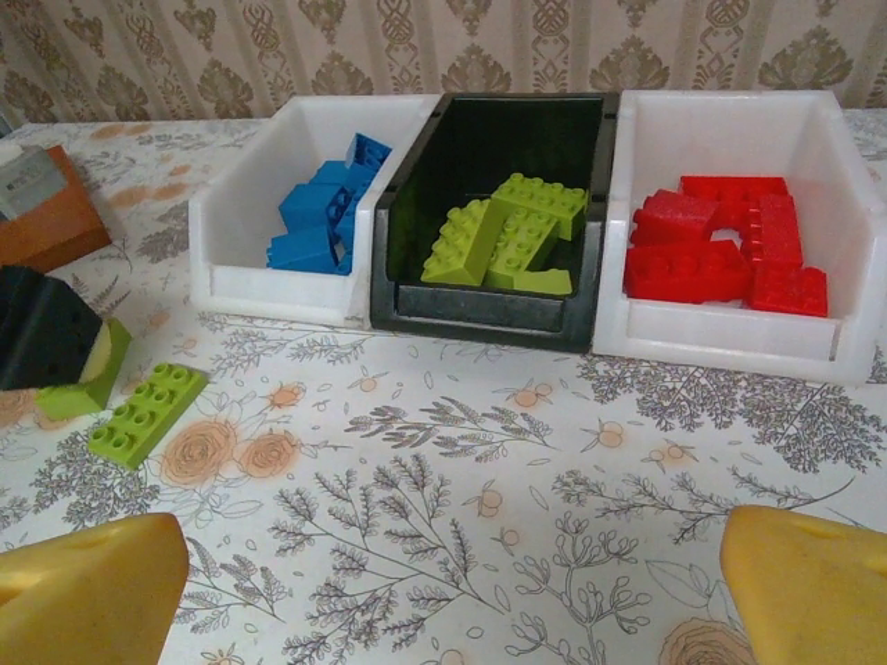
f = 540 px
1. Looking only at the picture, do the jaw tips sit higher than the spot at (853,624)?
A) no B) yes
B
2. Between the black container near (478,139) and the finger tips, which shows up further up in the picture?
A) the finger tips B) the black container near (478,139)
B
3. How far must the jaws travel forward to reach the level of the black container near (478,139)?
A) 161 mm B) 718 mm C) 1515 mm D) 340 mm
D
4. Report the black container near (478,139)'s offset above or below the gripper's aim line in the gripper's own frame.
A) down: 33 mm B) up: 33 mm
B
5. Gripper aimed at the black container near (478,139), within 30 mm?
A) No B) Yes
A
